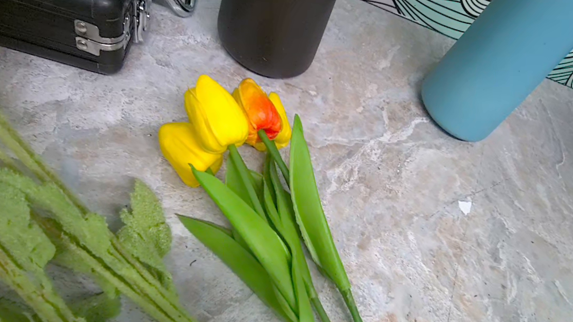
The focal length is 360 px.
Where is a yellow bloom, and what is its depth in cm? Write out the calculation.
Pixel: (216, 116)
Edges: (199, 77), (230, 145)
Apparent size = √((230 − 199)² + (145 − 77)²) = 75 px
Real size ≈ 4.5 cm
Distance from the camera = focal length × real size / apparent size = 360 × 4.5 / 75 = 21.6 cm
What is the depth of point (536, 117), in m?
0.546
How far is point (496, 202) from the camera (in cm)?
39.5
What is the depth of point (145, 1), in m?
0.285
